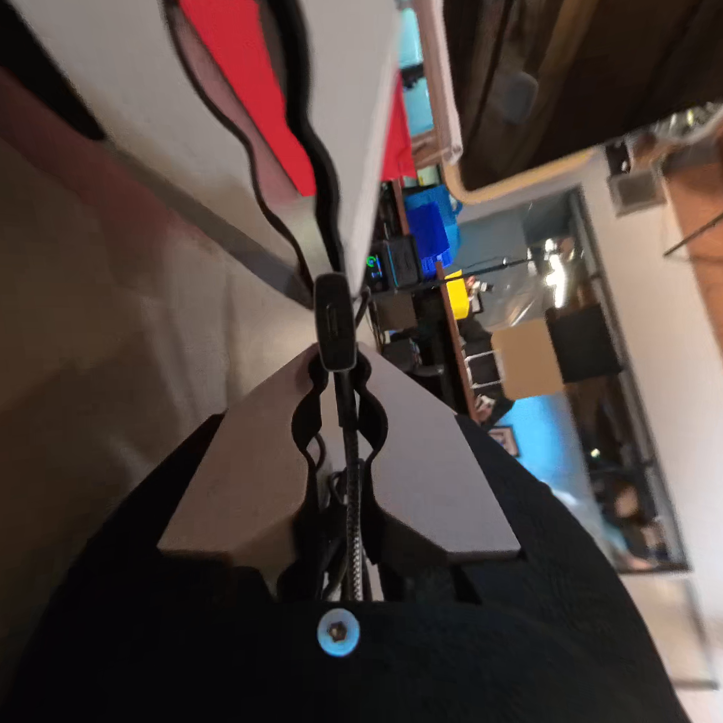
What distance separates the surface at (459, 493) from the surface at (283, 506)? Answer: 4 cm
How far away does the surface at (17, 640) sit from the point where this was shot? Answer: 7 cm
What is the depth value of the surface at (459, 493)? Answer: 7 cm
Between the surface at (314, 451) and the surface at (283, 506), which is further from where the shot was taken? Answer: The surface at (314, 451)
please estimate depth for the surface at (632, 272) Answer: 364 cm
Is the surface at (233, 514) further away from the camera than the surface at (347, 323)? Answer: No
